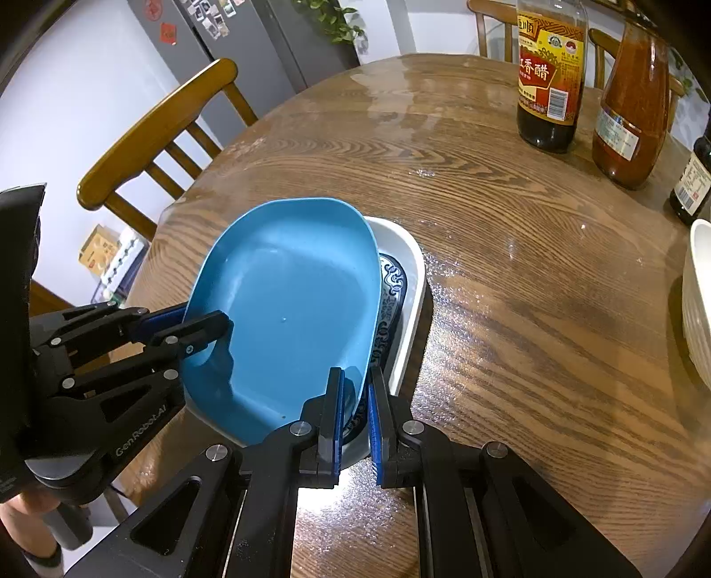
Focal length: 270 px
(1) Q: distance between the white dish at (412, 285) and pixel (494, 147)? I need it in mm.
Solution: Approximately 184 mm
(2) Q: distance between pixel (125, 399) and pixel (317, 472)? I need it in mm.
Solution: Approximately 84 mm
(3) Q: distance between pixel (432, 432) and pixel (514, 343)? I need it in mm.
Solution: Approximately 90 mm
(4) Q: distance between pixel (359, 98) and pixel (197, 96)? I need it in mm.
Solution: Approximately 387 mm
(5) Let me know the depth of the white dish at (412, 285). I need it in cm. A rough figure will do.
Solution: Approximately 14 cm
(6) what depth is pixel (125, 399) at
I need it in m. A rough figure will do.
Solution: Approximately 0.08 m
